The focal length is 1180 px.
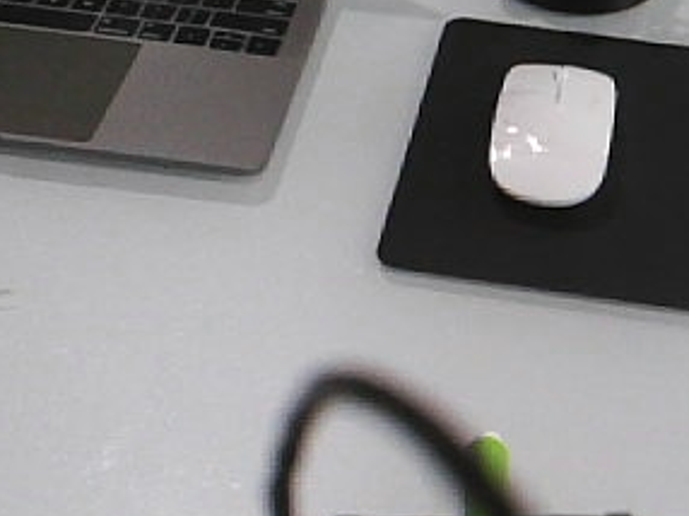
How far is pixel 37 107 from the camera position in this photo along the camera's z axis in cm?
60.4

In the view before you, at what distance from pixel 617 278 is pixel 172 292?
0.197 meters

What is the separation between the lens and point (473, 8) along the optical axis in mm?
689

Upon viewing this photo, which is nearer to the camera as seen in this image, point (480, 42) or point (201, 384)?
point (201, 384)

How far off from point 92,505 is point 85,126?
8.46 inches

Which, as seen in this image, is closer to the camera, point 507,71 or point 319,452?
point 319,452

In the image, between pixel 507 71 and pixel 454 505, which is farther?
pixel 507 71

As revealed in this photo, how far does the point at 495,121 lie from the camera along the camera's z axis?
0.577m

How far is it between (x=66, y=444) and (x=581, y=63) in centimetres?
34.5

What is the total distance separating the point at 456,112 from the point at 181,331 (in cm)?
19.6

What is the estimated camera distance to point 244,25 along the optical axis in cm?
65.7

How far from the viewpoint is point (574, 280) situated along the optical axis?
0.524 m

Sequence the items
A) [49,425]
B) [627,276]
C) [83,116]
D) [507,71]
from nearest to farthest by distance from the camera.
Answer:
[49,425] → [627,276] → [83,116] → [507,71]

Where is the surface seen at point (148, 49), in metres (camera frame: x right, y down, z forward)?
(-0.102, -0.109, 0.640)

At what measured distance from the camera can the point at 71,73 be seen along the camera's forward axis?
62.4 centimetres

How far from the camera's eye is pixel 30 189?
1.884 ft

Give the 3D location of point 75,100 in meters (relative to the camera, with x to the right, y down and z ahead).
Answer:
(-0.132, -0.078, 0.609)

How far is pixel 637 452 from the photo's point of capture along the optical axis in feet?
1.504

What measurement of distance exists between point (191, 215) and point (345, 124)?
99 mm

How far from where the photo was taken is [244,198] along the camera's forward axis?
0.569 m

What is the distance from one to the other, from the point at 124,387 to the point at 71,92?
0.189 metres

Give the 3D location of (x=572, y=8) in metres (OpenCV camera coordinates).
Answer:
(0.132, -0.145, 0.682)

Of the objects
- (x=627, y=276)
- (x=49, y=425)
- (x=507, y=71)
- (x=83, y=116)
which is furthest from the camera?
(x=507, y=71)
